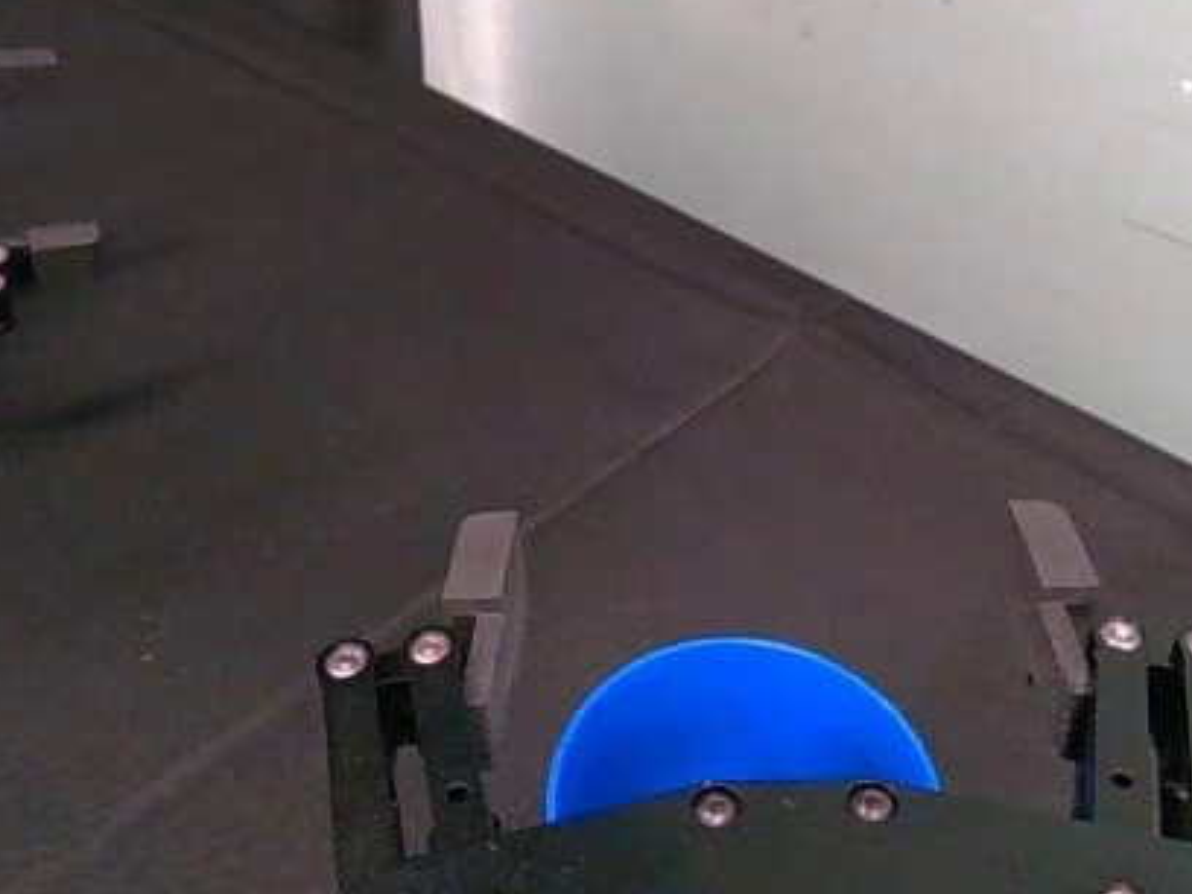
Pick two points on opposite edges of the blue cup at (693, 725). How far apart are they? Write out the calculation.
Actual span ≈ 5.9 cm
Opposite edges: (558, 736), (899, 709)
Span in the image = sqrt((899 - 558)^2 + (736 - 709)^2) = 342 px
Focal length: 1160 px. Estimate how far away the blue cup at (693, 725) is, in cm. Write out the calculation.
Distance = focal length * actual span / span in the image = 1160 * 5.9 / 342 = 20.0 cm
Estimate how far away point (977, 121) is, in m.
0.722
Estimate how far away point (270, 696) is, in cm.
31.0
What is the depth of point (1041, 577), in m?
0.167
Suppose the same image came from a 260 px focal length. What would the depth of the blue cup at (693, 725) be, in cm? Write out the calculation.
Distance = focal length * actual span / span in the image = 260 * 5.9 / 342 = 4.5 cm
